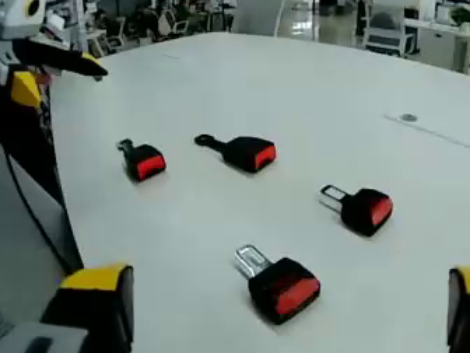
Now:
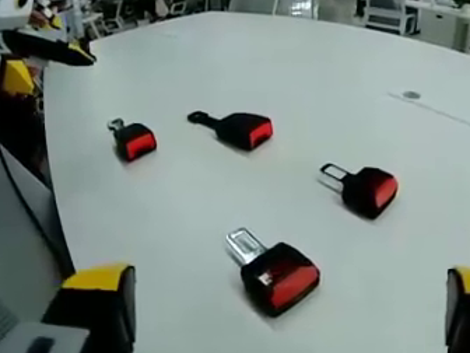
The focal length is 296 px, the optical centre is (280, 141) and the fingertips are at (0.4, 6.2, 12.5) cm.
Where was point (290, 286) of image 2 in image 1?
[293, 296]
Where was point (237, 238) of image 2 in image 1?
[244, 254]
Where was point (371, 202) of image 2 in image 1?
[368, 221]
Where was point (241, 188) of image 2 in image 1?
[246, 208]
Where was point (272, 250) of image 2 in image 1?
[276, 264]
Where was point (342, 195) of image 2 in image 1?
[340, 214]
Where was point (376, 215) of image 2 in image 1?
[373, 232]
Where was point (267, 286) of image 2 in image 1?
[272, 297]
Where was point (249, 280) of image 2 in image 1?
[256, 291]
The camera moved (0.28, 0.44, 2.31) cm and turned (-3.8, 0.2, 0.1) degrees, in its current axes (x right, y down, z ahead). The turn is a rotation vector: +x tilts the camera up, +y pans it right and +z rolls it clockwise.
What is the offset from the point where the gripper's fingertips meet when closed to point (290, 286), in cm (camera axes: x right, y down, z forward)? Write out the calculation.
Same point in image 1: (293, 296)
Lens distortion: too large to triangulate
Depth by eye ~ 19.9 cm
Right of the camera ~ 0.7 cm
Down from the camera ~ 10.7 cm
From the fingertips = (right, down, depth) - fingertips = (0.7, 10.7, 19.9) - (0.4, 6.2, 12.5) = (0.3, 4.5, 7.4) cm
If I closed now, would that point be between the fingertips? no
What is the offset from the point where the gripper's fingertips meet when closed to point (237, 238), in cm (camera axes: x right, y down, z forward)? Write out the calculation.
Same point in image 1: (244, 254)
Lens distortion: small
Without the rotation = (244, 254) rotated by (3.8, -0.2, -0.1) degrees = (244, 232)
Disparity in x = 244 - 237 = 7 px, too small to triangulate
Depth by eye ~ 26.9 cm
Right of the camera ~ -4.1 cm
Down from the camera ~ 9.3 cm
From the fingertips = (right, down, depth) - fingertips = (-4.1, 9.3, 26.9) - (0.4, 6.2, 12.5) = (-4.5, 3.1, 14.4) cm
If I closed now, would that point be between the fingertips? no
